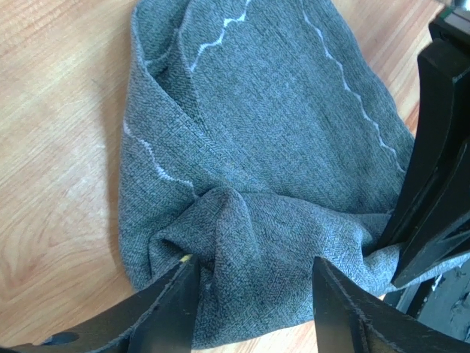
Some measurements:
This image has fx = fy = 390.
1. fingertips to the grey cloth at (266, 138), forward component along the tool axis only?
about 3.1 inches
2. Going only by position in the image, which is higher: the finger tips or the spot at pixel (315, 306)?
the finger tips
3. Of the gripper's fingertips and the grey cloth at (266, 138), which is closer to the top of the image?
the grey cloth at (266, 138)
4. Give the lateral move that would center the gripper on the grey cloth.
0.2 inches right
